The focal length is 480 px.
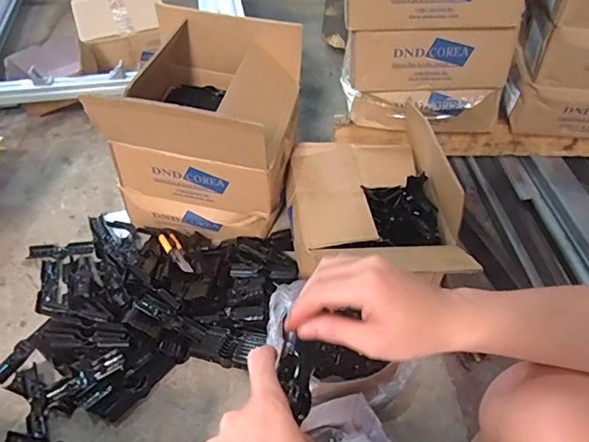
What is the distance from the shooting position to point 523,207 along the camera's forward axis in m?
1.081

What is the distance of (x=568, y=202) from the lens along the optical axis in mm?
1057

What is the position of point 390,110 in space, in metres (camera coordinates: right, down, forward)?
(0.209, -0.240, 1.036)

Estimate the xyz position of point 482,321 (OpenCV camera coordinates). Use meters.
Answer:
(0.154, 0.081, 0.395)

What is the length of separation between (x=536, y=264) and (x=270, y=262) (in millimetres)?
557

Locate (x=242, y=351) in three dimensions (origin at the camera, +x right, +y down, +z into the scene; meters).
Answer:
(-0.090, 0.226, 0.852)

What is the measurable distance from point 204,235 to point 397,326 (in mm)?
719

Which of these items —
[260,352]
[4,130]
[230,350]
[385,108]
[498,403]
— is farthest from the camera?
[4,130]

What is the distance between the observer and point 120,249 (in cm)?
102.0

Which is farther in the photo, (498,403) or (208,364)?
(208,364)

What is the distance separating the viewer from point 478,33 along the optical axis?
876 mm

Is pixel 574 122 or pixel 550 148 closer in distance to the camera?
pixel 574 122

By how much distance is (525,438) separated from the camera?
0.393 metres

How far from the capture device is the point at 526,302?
0.407 meters

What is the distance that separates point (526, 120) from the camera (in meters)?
1.045

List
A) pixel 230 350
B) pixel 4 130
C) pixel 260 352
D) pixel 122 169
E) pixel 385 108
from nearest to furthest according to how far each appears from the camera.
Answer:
pixel 260 352 → pixel 230 350 → pixel 122 169 → pixel 385 108 → pixel 4 130

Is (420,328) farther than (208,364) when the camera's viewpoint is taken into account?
No

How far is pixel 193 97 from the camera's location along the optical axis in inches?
41.56

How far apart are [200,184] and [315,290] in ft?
1.869

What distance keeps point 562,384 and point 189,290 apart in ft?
2.179

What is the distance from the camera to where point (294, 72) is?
3.308 ft

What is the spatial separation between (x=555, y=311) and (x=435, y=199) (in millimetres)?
570

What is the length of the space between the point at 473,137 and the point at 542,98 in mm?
166
